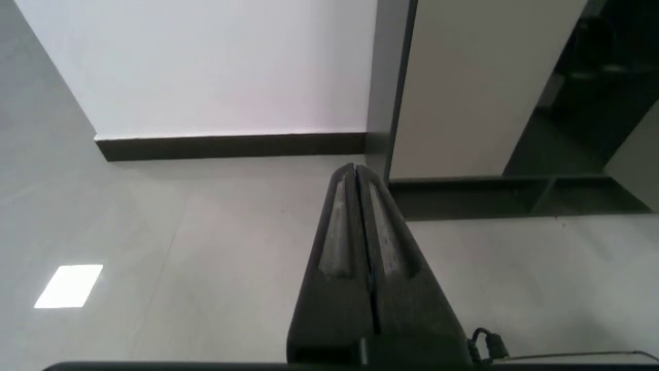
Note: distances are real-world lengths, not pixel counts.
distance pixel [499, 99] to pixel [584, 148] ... 32.1 centimeters
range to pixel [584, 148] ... 69.9 centimeters
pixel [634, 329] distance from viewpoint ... 59.2 centimeters
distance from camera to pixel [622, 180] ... 63.4 centimeters
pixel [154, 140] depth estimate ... 82.8 centimeters
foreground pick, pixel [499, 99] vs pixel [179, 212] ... pixel [499, 99]
